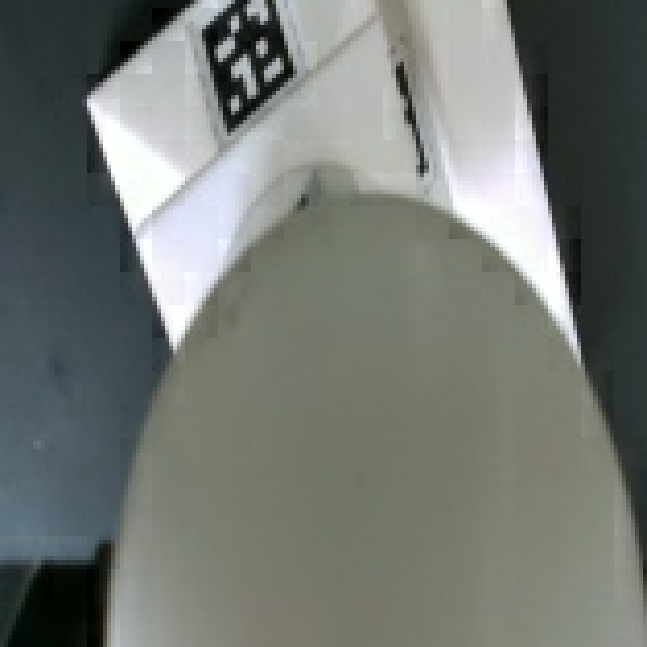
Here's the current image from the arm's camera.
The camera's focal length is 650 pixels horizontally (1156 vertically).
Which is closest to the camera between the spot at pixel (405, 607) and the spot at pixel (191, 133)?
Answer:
That's the spot at pixel (405, 607).
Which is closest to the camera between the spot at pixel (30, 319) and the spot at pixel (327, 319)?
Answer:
That's the spot at pixel (327, 319).
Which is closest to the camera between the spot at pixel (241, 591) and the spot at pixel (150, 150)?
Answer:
That's the spot at pixel (241, 591).
